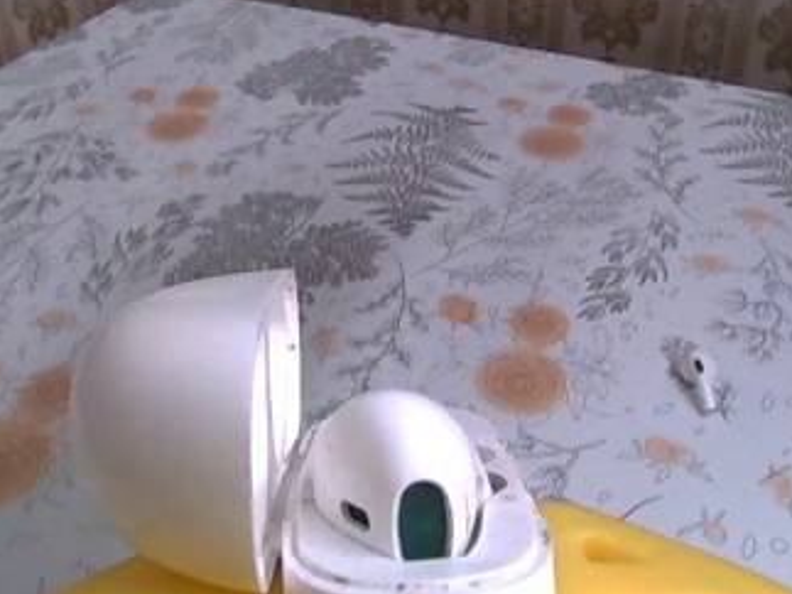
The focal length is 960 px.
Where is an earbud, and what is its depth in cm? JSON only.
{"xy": [398, 474], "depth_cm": 6.8}
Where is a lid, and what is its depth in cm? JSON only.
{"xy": [185, 418], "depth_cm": 6.5}
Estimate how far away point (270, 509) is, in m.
0.068
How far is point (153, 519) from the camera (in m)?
0.066
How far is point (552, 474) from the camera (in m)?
0.375
